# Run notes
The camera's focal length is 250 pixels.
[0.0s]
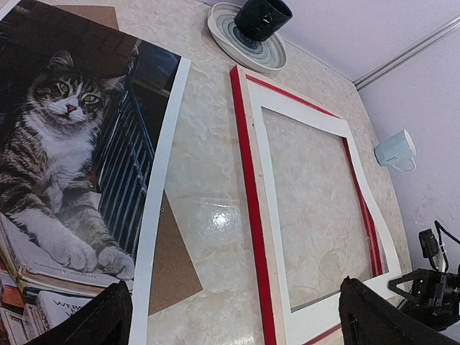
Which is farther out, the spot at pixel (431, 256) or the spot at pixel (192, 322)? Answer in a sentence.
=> Comparing how far the spot at pixel (431, 256) and the spot at pixel (192, 322) are from the camera, the farther is the spot at pixel (431, 256).
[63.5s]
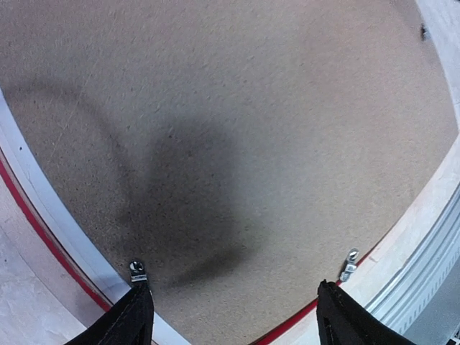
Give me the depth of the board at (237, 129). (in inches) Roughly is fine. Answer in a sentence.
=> From where the picture was taken, the board at (237, 129) is about 5 inches away.
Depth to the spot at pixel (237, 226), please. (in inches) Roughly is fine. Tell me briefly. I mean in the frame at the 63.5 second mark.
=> The spot at pixel (237, 226) sits 5 inches from the camera.
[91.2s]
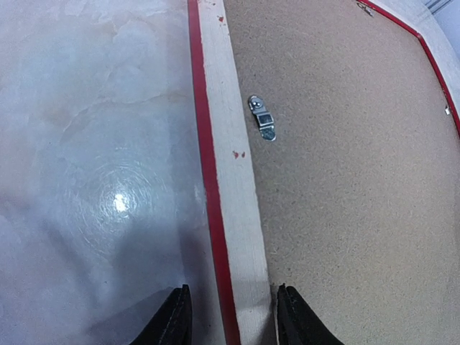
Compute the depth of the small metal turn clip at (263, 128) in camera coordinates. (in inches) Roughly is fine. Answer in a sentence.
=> From the lens, the small metal turn clip at (263, 128) is about 5 inches away.
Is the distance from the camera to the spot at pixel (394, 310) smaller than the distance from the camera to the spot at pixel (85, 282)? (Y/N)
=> N
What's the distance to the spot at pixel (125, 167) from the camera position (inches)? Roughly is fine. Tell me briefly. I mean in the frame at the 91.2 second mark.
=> The spot at pixel (125, 167) sits 4 inches from the camera.
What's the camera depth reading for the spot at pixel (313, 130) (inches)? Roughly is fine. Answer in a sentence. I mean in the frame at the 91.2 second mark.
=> The photo places the spot at pixel (313, 130) at a depth of 5 inches.
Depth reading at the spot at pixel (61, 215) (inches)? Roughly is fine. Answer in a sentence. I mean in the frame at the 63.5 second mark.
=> The photo places the spot at pixel (61, 215) at a depth of 4 inches.
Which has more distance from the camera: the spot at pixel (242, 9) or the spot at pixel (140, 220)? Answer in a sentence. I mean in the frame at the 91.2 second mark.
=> In terms of distance to the camera, between the spot at pixel (140, 220) and the spot at pixel (242, 9) the larger belongs to the spot at pixel (242, 9).
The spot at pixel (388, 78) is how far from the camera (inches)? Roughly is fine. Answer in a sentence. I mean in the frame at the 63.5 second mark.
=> Looking through the camera, the spot at pixel (388, 78) is about 6 inches away.
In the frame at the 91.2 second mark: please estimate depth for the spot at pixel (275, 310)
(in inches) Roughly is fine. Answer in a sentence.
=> In camera coordinates, the spot at pixel (275, 310) has a depth of 4 inches.
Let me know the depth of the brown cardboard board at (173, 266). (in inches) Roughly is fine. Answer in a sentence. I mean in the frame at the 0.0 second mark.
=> The brown cardboard board at (173, 266) appears at a camera distance of 9 inches.
